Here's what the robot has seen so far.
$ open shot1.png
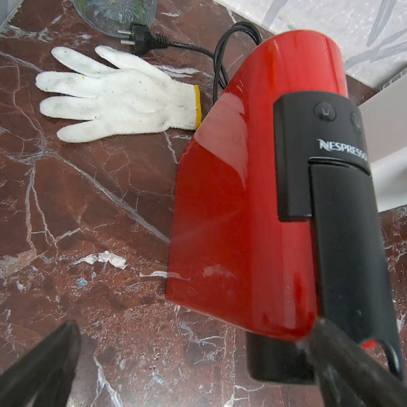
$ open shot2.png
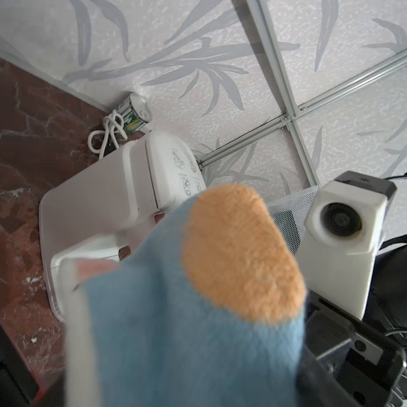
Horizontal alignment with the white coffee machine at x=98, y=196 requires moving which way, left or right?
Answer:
left
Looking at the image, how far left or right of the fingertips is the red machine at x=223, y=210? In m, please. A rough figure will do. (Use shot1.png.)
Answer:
right: 0.02 m
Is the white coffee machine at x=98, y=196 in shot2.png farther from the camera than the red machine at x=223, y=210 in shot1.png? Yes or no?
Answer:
yes
